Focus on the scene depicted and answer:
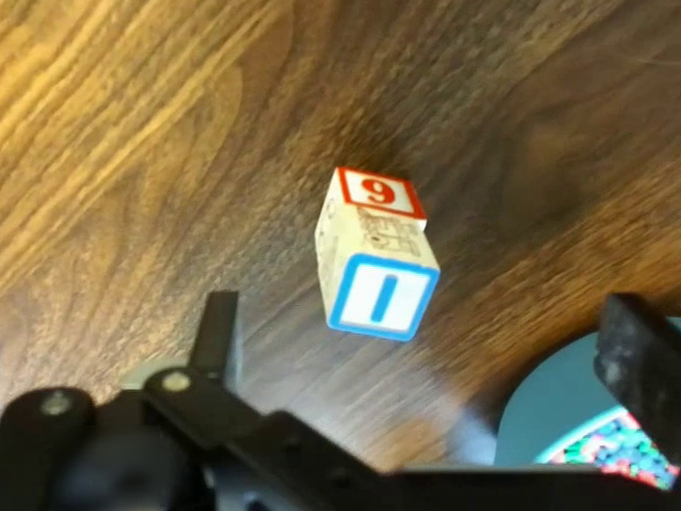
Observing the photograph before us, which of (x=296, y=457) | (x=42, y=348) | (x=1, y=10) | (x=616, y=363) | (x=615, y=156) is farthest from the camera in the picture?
(x=42, y=348)

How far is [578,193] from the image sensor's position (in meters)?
0.265

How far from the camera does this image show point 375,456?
1.123 feet

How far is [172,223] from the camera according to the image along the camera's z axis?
0.828 ft

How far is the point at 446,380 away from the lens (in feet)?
1.038

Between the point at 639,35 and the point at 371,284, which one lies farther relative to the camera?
the point at 639,35

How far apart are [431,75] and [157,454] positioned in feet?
0.542

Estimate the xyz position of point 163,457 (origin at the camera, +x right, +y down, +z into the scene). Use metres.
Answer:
(-0.030, 0.034, 0.112)

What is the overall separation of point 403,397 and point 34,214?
0.183m

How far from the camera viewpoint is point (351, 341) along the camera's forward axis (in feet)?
0.971

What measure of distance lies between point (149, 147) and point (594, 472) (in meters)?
0.184

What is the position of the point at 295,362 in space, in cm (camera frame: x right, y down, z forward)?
(-2.1, 4.8, 29.9)

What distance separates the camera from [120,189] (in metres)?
0.241

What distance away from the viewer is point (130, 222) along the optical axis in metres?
0.250

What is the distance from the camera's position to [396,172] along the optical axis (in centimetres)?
25.1

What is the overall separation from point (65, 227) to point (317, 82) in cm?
11.0

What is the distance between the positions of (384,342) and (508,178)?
90mm

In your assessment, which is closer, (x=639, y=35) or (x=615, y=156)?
(x=639, y=35)

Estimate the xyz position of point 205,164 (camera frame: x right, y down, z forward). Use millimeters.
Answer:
(-49, -33, 240)

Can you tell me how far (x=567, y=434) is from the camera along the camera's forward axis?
0.250m

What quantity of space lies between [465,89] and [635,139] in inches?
2.73

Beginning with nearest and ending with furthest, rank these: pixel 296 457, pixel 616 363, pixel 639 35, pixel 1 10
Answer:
pixel 296 457, pixel 616 363, pixel 1 10, pixel 639 35

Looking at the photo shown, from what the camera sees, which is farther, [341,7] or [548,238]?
[548,238]
